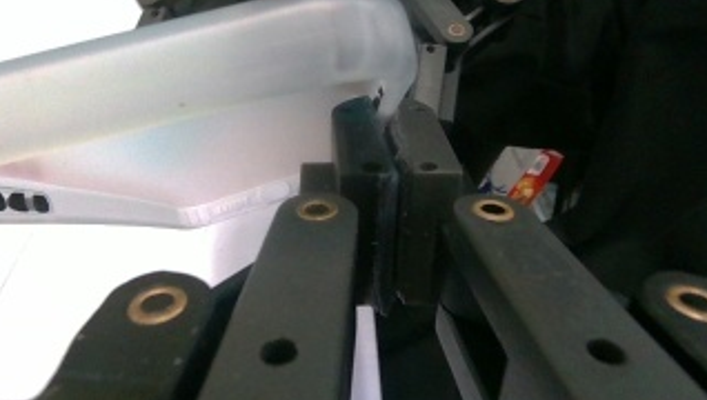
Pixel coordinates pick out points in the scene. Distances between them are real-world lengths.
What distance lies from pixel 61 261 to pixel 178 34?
226 millimetres

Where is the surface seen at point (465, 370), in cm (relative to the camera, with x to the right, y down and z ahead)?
(1.8, 2.7, 7.9)

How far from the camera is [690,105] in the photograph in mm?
315

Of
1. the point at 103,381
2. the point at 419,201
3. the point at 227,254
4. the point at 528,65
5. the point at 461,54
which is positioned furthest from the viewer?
the point at 528,65

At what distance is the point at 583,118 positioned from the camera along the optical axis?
1.232ft

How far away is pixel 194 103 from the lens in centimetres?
9.6

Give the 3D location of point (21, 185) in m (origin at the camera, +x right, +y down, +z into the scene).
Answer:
(-0.088, -0.004, 0.125)

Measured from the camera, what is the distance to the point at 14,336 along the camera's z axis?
229mm

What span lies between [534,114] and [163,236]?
286mm

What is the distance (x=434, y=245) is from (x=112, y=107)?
0.222 ft

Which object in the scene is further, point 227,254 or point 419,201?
point 227,254

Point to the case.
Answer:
[150, 81]

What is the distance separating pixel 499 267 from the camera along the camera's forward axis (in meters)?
0.068

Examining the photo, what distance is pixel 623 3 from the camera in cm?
35.2

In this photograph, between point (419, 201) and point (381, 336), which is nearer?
point (419, 201)

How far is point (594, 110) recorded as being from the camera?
0.379m

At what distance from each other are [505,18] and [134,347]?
0.493 feet

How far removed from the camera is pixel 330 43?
0.094 metres
